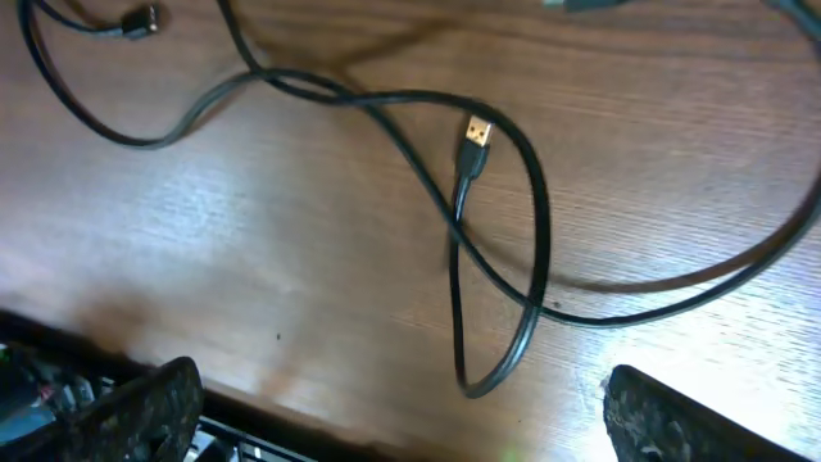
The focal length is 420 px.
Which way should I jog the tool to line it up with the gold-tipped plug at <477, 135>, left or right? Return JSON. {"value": "right"}
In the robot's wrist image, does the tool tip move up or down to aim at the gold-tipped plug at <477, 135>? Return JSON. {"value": "up"}
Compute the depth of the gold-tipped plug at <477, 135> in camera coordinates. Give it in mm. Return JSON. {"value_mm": 209}
